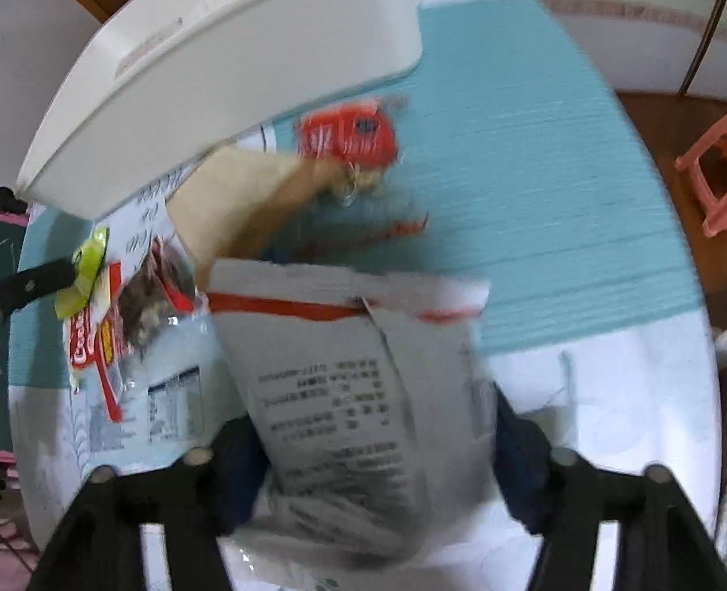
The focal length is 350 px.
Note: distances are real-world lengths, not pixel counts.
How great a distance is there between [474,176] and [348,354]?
103 mm

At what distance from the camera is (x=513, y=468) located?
0.076 m

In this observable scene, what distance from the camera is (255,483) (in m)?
0.083

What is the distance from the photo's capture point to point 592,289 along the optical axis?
0.117 metres

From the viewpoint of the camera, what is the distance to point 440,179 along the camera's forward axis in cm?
14.7

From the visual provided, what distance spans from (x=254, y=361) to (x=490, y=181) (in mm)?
119

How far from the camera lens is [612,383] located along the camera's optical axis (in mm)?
106

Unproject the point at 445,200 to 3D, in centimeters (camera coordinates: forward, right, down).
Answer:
(14.4, 3.5, -4.1)

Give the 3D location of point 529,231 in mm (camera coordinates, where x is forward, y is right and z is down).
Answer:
(130, 67, -26)

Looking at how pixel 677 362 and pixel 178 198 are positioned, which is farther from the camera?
pixel 178 198

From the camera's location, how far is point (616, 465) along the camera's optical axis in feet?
0.320

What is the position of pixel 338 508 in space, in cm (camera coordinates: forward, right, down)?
(8.1, -0.7, 5.6)

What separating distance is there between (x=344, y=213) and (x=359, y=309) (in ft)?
0.267

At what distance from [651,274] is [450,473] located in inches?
4.50

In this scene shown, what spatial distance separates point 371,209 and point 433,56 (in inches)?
4.22

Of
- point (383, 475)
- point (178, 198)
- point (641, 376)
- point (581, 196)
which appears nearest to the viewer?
point (383, 475)

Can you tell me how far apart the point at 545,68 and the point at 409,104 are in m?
0.082

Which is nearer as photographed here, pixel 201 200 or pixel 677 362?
pixel 677 362

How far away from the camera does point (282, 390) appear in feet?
0.274

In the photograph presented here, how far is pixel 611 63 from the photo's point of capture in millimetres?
650

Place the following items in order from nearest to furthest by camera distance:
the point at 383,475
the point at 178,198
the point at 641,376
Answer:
the point at 383,475 < the point at 641,376 < the point at 178,198

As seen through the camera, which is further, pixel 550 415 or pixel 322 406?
pixel 550 415

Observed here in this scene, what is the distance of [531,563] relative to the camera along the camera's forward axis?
0.097m
